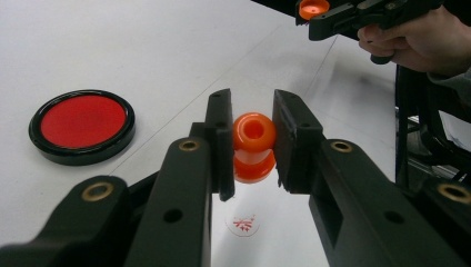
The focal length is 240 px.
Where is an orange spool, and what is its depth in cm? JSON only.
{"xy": [253, 131], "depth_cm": 9.9}
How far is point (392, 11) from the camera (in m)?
0.20
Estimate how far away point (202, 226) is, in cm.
4.9
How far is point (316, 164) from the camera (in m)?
0.08
